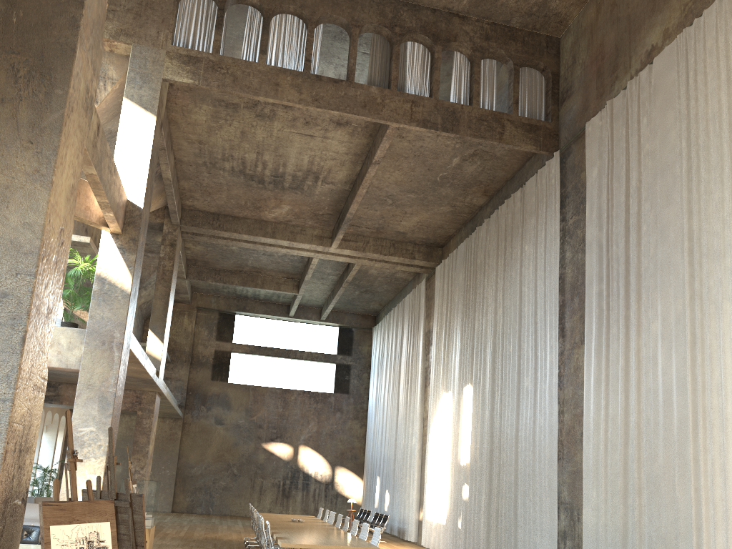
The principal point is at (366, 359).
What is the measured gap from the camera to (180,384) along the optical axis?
26.6 metres

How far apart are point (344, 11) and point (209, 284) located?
15.2 meters

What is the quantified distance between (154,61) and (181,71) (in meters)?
0.51

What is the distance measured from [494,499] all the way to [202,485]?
52.3 ft

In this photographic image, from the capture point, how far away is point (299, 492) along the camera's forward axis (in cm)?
2723

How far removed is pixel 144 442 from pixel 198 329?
35.9ft

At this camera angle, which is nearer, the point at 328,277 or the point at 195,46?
the point at 195,46

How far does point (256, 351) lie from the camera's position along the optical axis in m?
27.9

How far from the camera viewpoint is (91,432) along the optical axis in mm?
10221

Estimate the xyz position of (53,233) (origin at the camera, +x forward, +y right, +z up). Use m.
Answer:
(4.19, -2.08, 0.84)

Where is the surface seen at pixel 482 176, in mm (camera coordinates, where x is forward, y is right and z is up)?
(15480, 2880, 4498)

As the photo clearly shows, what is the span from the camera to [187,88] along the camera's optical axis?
503 inches

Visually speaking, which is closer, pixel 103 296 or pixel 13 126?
pixel 13 126

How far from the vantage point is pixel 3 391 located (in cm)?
378

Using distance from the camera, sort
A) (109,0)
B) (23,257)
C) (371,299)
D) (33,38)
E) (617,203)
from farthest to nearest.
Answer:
(371,299) → (109,0) → (617,203) → (33,38) → (23,257)

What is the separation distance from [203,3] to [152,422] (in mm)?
10441

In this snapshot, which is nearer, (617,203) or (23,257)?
(23,257)

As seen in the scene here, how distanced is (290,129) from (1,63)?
10.4 meters

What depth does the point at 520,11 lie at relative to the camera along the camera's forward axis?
1302 centimetres

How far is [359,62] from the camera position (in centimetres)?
1812

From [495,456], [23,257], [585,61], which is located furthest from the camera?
[495,456]

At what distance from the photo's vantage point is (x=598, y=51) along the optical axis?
473 inches

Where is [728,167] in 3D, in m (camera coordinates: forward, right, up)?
(8.10, 4.67, 2.47)
